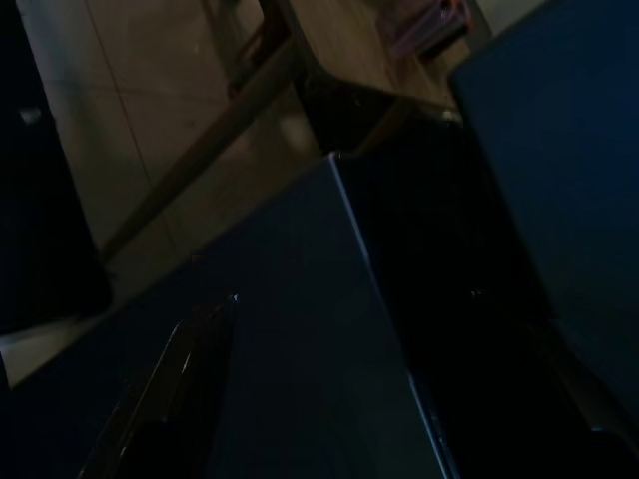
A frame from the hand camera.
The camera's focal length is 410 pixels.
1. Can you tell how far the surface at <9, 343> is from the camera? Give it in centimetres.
about 75.9 centimetres
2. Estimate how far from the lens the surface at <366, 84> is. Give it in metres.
about 0.453 metres
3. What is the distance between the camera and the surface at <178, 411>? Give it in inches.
about 2.6 inches
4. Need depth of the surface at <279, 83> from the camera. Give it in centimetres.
about 56.7 centimetres
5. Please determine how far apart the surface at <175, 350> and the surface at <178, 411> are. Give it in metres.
about 0.016 metres
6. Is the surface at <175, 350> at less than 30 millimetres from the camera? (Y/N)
N
